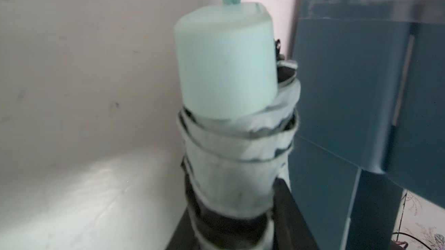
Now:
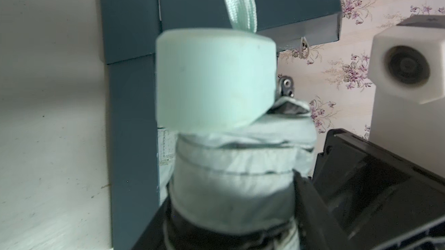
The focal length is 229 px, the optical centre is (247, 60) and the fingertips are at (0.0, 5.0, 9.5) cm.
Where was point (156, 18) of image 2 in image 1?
[389, 119]
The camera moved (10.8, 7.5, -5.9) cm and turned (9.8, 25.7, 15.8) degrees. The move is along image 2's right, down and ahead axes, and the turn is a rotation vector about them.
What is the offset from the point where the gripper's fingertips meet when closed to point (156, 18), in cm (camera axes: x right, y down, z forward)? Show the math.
Match in image 1: (389, 119)
Lens distortion: small
With the camera's turn undone = (389, 119) rotated by (-9.8, -25.7, -15.8) degrees = (289, 126)
Parallax in x = 289 - 156 = 133 px
Pixels from centre = 289 - 247 = 42 px
Depth = (focal length * move right - pixels from centre * move ahead) / parallax = (229 * 10.8 - 42 * (-5.9)) / 133 = (2473.2 - (-247.8)) / 133 = 2721 / 133 = 20.5 cm
Right of the camera: about -8.1 cm
Down from the camera: about -3.5 cm
From the fingertips = (right, down, depth) - fingertips = (-8.1, -3.5, 20.5) - (0.0, 5.0, 9.5) = (-8.1, -8.5, 11.0) cm
Between the fingers? no
